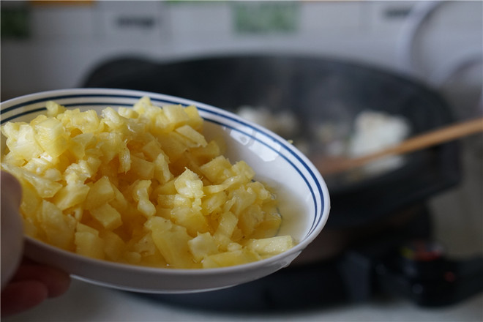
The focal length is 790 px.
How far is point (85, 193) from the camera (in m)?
0.35
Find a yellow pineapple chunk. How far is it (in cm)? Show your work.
Pixel: (230, 258)
Edges: (202, 262), (257, 254)
Size in pixels = sqrt((257 - 202)^2 + (262 - 254)^2) = 56 px
Real size ≈ 2.5 cm
Depth = focal length * real size / size in pixels = 790 * 2.5 / 56 = 35.3 cm
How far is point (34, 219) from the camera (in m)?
0.35
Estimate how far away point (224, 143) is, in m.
0.42
